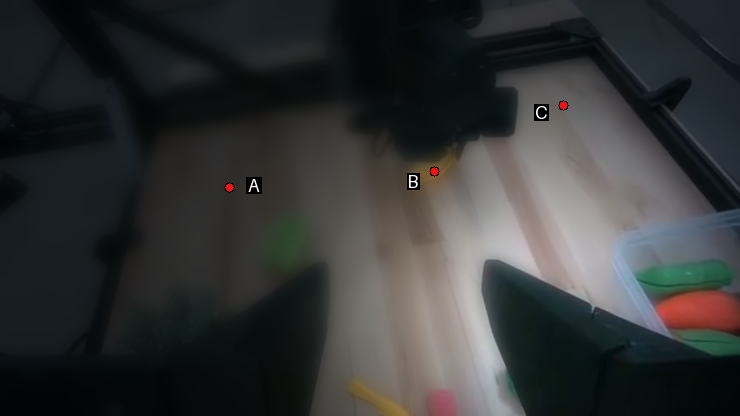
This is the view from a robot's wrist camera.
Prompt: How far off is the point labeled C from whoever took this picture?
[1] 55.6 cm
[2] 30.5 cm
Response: 1

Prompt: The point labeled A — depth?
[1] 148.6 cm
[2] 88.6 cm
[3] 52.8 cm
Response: 3

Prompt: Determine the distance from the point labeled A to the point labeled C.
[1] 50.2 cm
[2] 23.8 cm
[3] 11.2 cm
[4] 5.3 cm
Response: 1

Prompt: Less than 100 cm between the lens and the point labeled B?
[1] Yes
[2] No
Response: 1

